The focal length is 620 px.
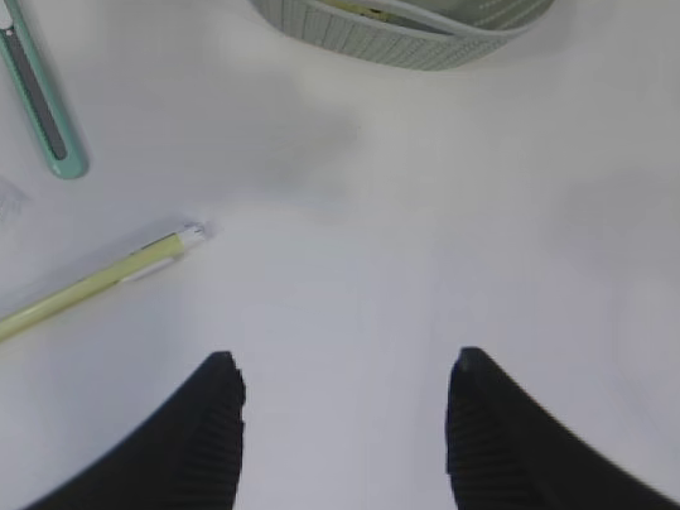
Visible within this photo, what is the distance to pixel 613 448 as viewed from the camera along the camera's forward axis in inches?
14.00

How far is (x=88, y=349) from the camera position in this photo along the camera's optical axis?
315 mm

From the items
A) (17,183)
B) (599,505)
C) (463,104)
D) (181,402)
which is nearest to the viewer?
(599,505)

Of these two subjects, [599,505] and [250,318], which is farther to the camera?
[250,318]

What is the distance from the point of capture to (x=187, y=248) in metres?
0.313

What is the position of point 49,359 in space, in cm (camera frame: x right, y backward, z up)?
(-14.3, -31.2, -5.1)

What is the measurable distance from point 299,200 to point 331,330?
2.84 inches

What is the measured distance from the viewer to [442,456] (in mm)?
341

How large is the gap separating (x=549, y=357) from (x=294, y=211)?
166mm

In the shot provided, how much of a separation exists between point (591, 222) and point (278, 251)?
182 millimetres

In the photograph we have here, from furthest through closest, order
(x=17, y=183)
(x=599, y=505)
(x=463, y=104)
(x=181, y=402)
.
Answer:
(x=463, y=104), (x=17, y=183), (x=181, y=402), (x=599, y=505)

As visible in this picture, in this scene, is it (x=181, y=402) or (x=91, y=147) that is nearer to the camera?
(x=181, y=402)

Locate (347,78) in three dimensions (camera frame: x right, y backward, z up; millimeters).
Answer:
(4, -340, 97)

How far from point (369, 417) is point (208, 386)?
0.813 feet

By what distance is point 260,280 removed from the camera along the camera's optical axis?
329 mm

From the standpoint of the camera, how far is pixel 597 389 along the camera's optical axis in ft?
1.166

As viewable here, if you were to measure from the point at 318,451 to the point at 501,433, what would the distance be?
0.258m

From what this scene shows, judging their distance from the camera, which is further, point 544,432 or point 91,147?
point 91,147

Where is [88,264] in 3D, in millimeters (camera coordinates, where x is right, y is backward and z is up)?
(-127, -316, -5)

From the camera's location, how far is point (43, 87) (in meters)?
0.308

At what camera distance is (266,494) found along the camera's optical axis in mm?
327

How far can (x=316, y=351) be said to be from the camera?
33.3cm

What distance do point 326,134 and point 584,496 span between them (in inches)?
11.17
